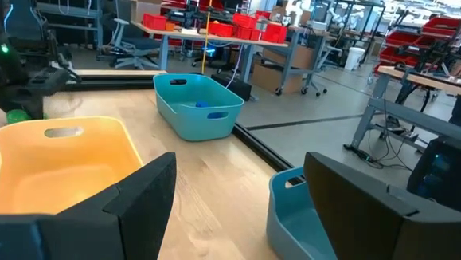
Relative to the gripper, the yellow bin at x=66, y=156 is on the left.
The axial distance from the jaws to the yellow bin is 205 millimeters.
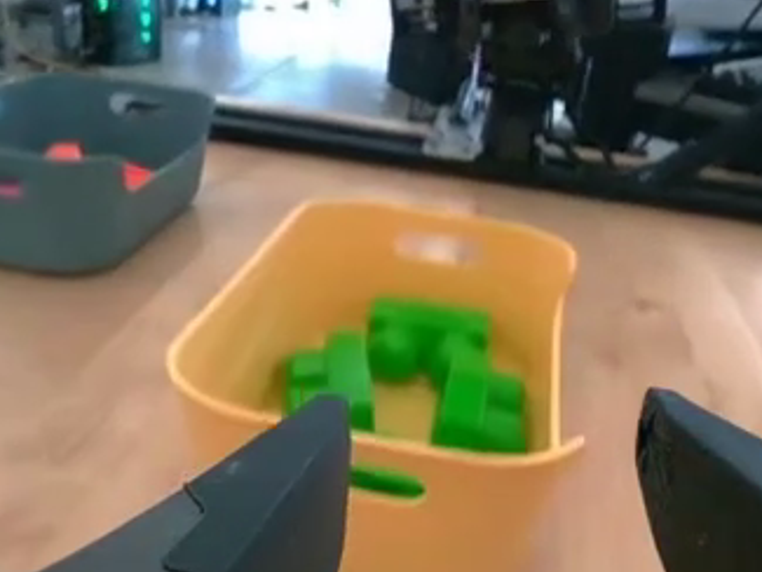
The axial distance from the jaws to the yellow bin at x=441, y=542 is 115 millimeters.
